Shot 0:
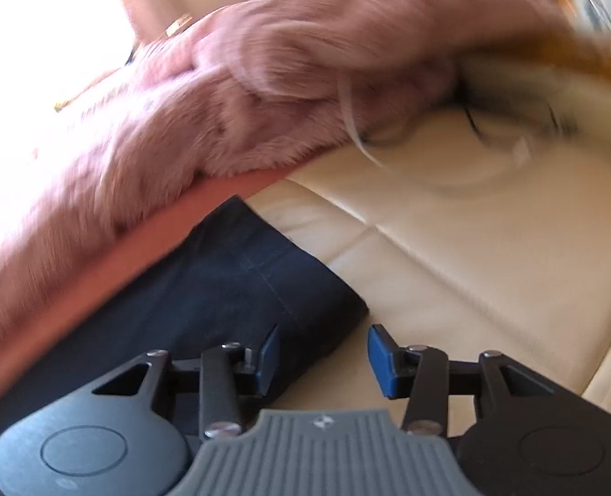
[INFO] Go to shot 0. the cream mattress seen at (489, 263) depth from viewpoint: 0.195 meters
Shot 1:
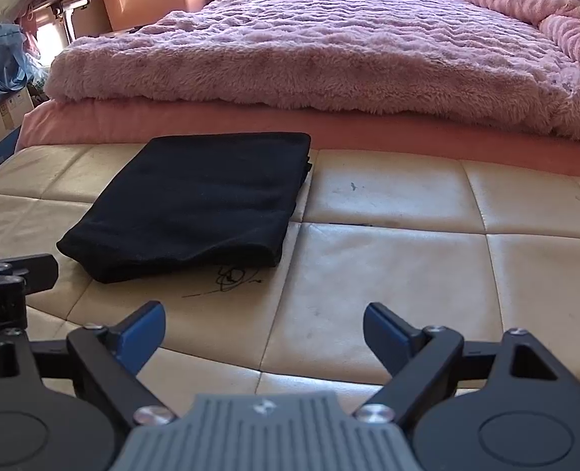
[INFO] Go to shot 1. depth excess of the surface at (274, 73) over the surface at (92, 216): 0.159 meters
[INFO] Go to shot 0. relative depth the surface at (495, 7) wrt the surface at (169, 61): -0.917 meters
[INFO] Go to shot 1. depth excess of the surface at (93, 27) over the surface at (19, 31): 0.598 meters
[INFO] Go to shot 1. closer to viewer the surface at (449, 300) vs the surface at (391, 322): the surface at (391, 322)
